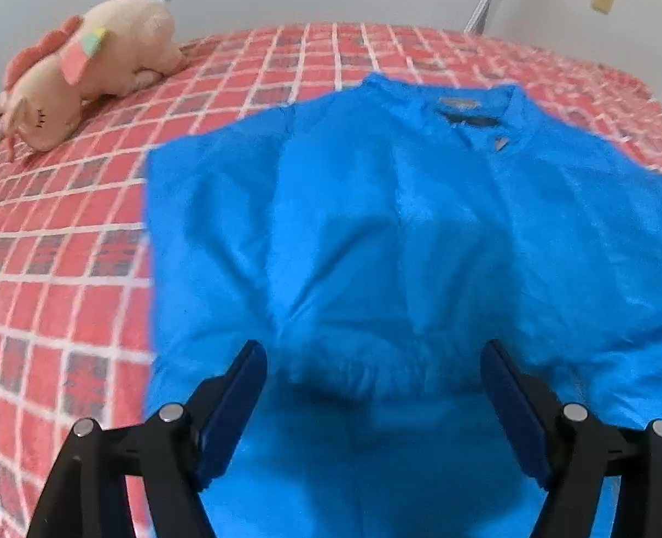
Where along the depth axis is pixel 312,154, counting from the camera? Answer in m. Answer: 0.184 m
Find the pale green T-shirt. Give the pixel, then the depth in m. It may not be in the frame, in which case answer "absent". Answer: absent
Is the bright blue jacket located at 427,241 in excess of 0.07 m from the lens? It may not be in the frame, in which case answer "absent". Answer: yes
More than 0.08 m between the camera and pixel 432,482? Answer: yes
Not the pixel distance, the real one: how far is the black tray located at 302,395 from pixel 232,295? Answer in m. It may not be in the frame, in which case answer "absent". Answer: absent
